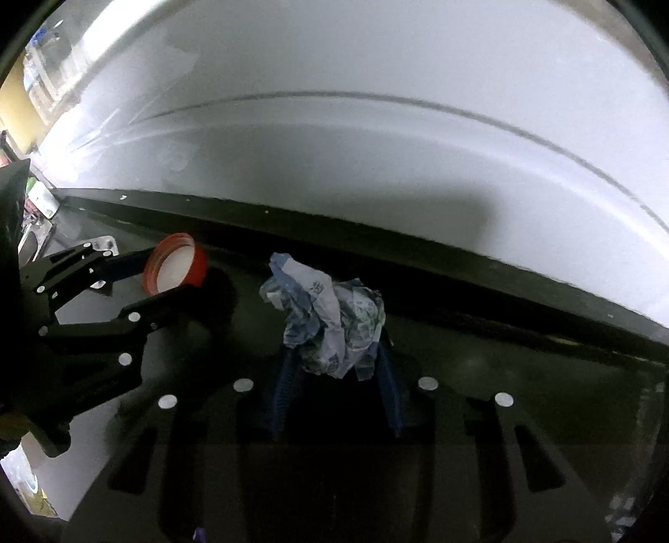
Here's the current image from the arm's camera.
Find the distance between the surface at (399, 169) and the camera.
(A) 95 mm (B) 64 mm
(A)
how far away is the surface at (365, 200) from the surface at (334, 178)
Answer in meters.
0.019 m
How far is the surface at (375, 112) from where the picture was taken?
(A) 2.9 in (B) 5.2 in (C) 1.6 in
(A)
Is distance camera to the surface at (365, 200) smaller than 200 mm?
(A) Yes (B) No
(A)
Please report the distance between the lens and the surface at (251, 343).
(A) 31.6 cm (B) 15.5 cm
(B)
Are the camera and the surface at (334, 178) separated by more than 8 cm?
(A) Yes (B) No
(A)
